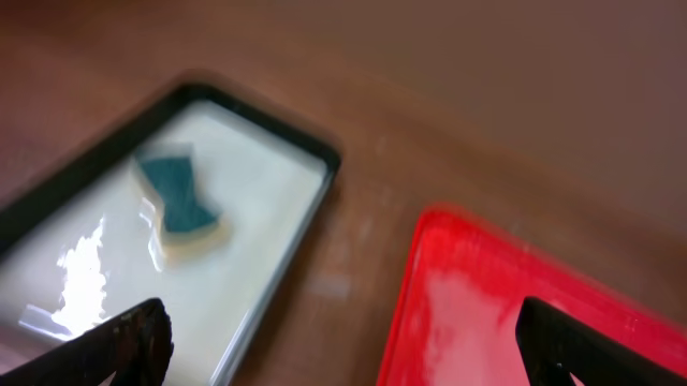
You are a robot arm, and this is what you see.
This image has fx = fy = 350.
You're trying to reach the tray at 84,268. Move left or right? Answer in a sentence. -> Relative to my fingers, the tray at 84,268 is on my left.
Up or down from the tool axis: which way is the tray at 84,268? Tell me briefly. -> Move the gripper down.
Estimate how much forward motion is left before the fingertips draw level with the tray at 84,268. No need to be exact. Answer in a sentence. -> The along-axis distance from the fingertips to the tray at 84,268 works out to 13 centimeters.
